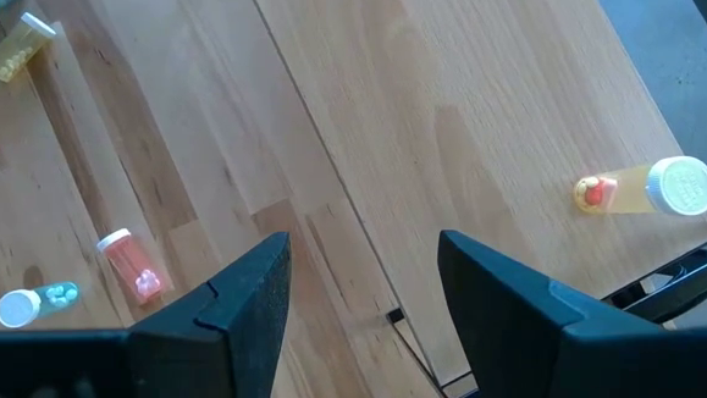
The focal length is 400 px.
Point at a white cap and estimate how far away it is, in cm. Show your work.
Pixel: (680, 178)
Edge pixels: (681, 156), (681, 214)
Size in pixels = 214 - 156 = 58 px
Real size ~ 2.5 cm
Distance = focal length * real size / size in pixels = 400 * 2.5 / 58 = 17.2 cm
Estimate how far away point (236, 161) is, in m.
0.373
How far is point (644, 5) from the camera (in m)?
1.373
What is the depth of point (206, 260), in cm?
36.0
